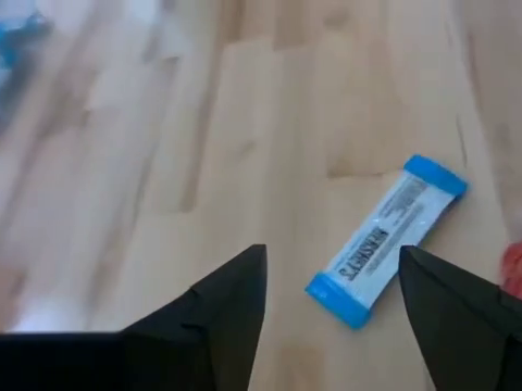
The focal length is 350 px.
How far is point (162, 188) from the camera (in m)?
0.242
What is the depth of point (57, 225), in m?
0.254
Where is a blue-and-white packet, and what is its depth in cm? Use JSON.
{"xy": [386, 239], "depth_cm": 17.3}
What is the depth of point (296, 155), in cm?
22.3
